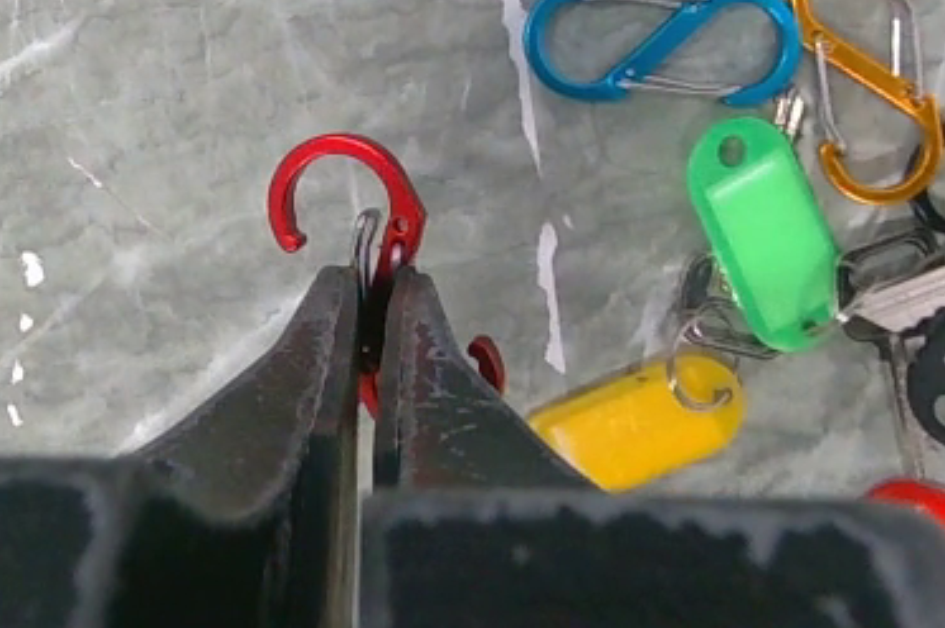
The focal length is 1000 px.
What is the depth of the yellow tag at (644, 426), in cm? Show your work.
Real span ≈ 2.2 cm
Opposite edges: (623, 373), (663, 472)
Span in pixels = √((663 − 623)² + (472 − 373)²) = 107 px
Distance from the camera = focal length × real span ÷ span in pixels = 1000 × 2.2 ÷ 107 = 20.6 cm
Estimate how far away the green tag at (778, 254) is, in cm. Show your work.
Real span ≈ 4.7 cm
Opposite edges: (720, 125), (816, 337)
Span in pixels = √((816 − 720)² + (337 − 125)²) = 233 px
Distance from the camera = focal length × real span ÷ span in pixels = 1000 × 4.7 ÷ 233 = 20.2 cm
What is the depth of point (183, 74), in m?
0.190
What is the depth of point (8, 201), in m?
0.193
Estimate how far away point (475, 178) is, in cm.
19.4
